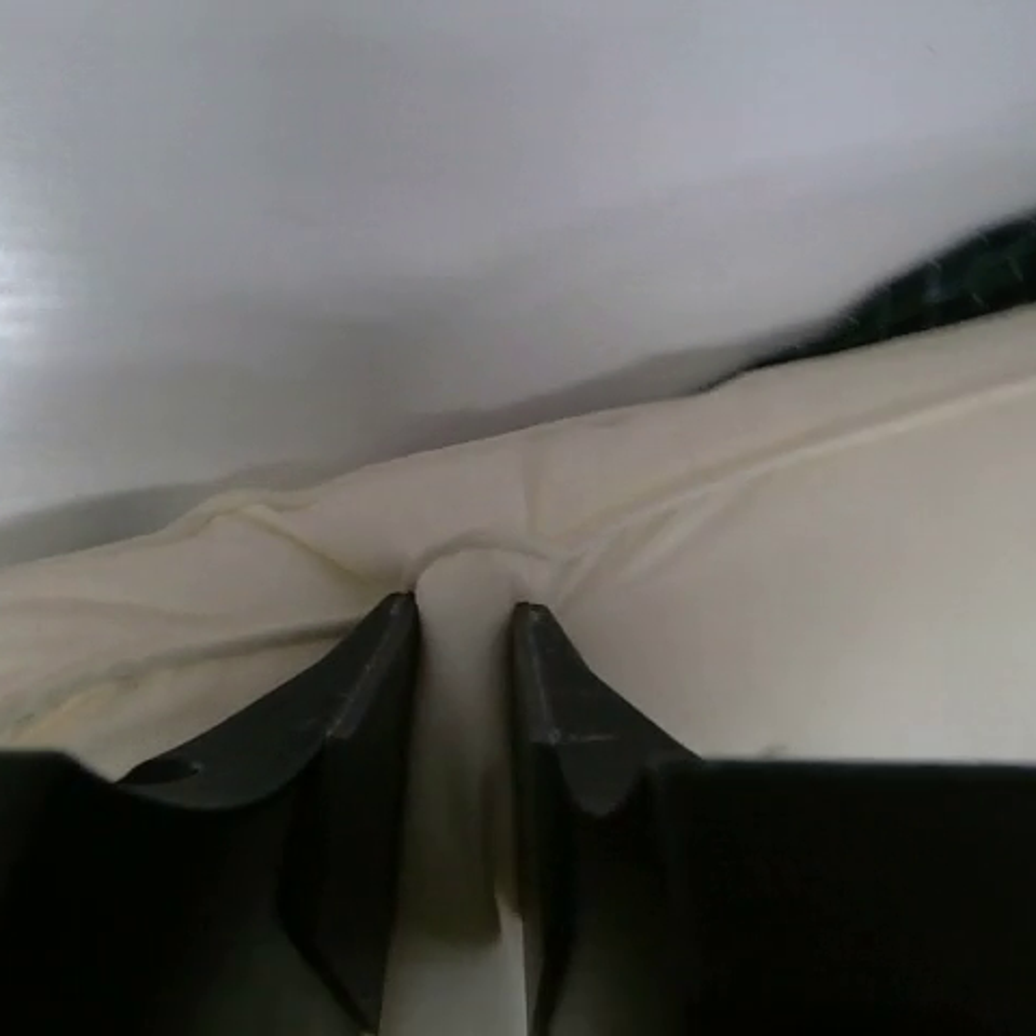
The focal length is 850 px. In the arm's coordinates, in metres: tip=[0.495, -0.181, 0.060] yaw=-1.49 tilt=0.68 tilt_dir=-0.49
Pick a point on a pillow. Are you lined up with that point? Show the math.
Pillow: at (905, 549)
Spot straight below the gripper: (464, 615)
Error right in the image ≈ 0.113 m
Error up in the image ≈ -0.006 m (measured parallel to the ground, though from here the point appears above the landing spot)
Image right, in the arm's axes = (cos(yaw), sin(yaw)) = (cos(-1.49), sin(-1.49)) = (0.081, -0.997)
Image up, in the arm's axes = (-sin(yaw), cos(yaw)) = (0.997, 0.081)
Move = error right × image right + error up × image up = 0.113 × (0.081, -0.997) + (-0.006) × (0.997, 0.081) = (0.003, -0.113) m
New position = tip + move = (0.495, -0.181) + (0.003, -0.113) = (0.498, -0.294) m
Distance to move = √(0.003² + (-0.113)²) = 0.113 m
Lined up (within 0.02 m)? 0.113 ≥ 0.02, so no
